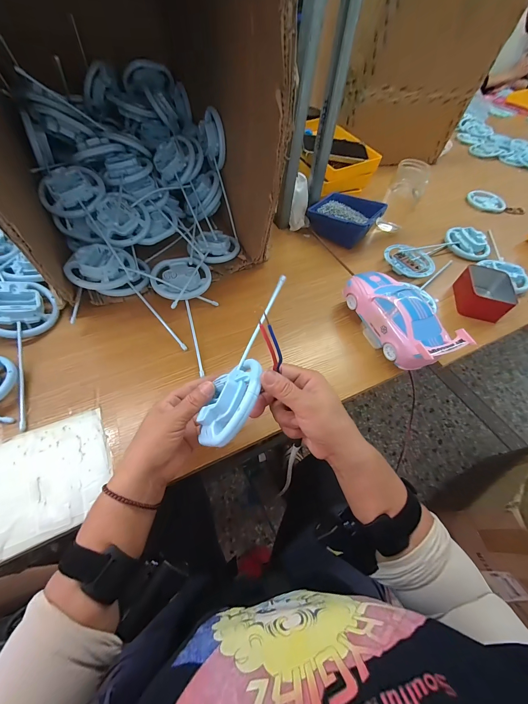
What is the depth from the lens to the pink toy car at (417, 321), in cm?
43.0
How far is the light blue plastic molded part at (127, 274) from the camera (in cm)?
45.9
